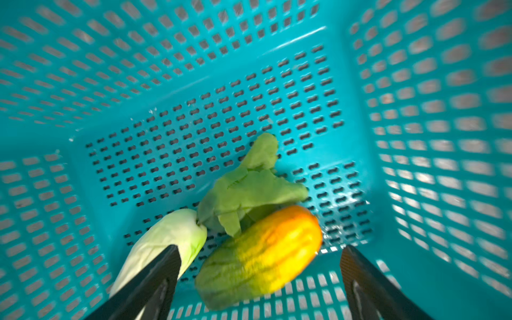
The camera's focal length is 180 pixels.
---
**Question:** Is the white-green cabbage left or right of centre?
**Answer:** left

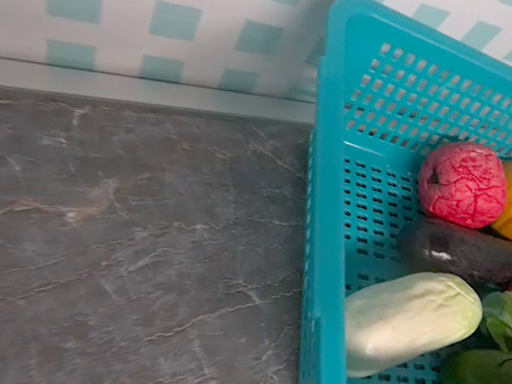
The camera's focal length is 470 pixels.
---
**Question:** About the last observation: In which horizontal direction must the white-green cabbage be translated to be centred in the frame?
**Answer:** left

